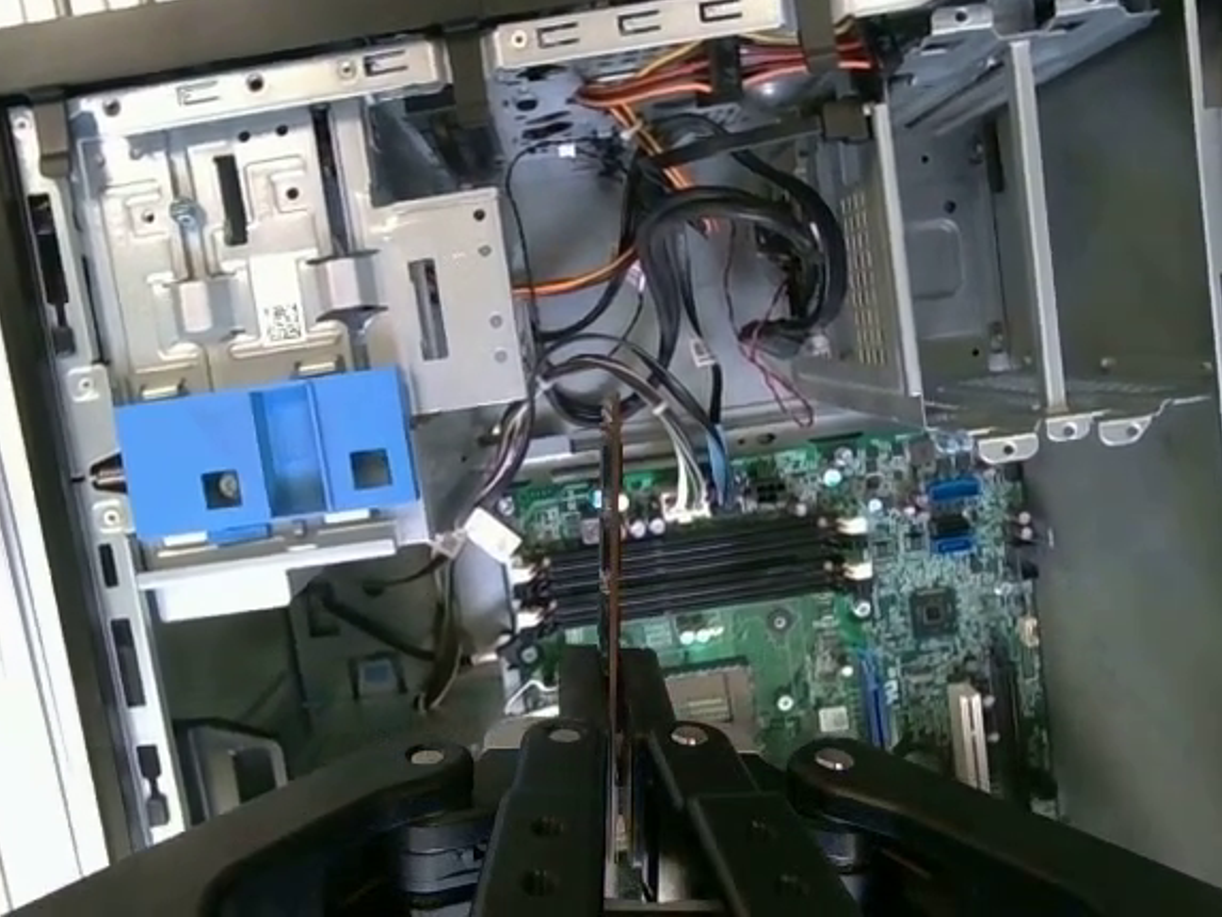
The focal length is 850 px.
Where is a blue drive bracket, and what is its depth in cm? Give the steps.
Pixel: (220, 463)
Opposite edges: (126, 480), (409, 439)
Apparent span = sqrt((409 - 126)^2 + (480 - 439)^2) = 286 px
True span: about 8.2 cm
Depth = focal length * true span / apparent span = 850 * 8.2 / 286 = 24.4 cm
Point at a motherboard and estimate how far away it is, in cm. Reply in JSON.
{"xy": [851, 598], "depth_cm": 38.9}
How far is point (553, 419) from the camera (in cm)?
39.9
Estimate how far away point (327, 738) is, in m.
0.377
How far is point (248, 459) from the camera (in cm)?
23.6
